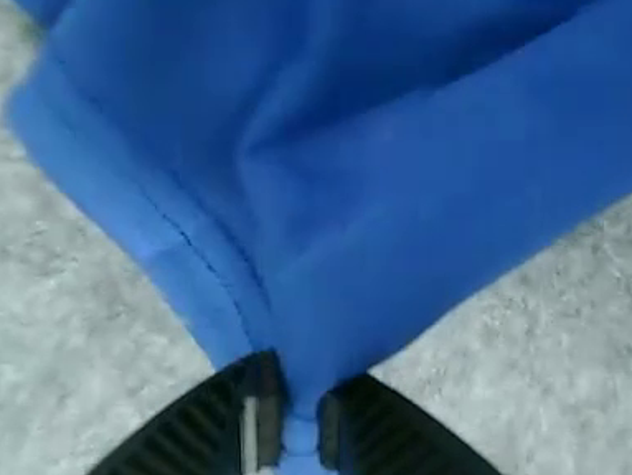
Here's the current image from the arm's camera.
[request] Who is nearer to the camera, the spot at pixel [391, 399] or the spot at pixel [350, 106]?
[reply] The spot at pixel [391, 399]
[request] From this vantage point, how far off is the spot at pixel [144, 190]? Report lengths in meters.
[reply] Approx. 0.152 metres
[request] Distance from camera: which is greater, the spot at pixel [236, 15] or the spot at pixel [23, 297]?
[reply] The spot at pixel [23, 297]
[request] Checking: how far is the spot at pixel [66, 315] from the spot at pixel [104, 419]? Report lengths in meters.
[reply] Approx. 0.031 metres
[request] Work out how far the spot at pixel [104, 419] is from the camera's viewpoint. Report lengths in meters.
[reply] Approx. 0.194 metres
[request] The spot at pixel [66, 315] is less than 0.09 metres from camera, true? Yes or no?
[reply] No
